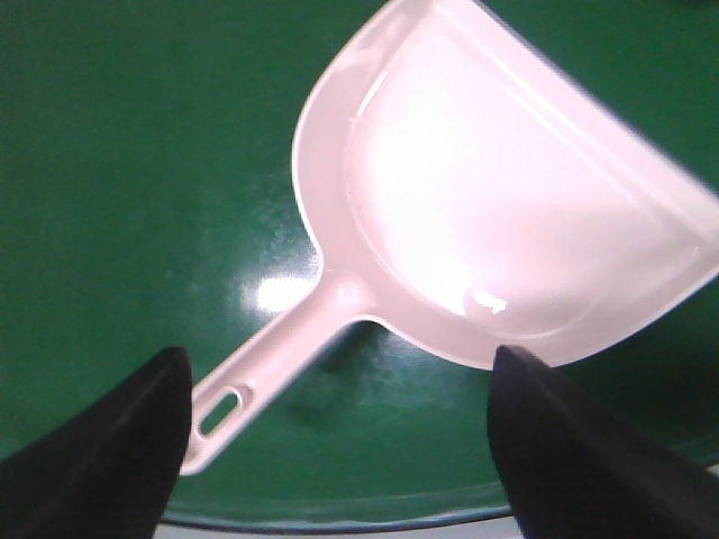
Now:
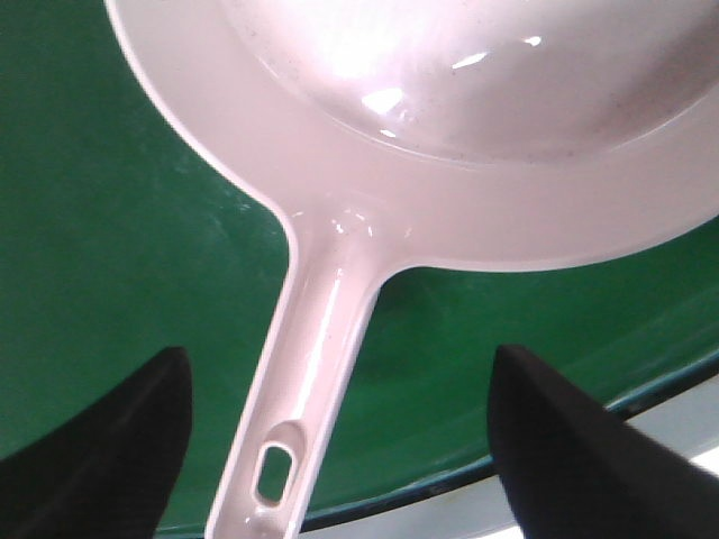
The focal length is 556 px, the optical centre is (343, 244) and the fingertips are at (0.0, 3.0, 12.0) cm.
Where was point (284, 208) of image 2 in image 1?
[325, 263]
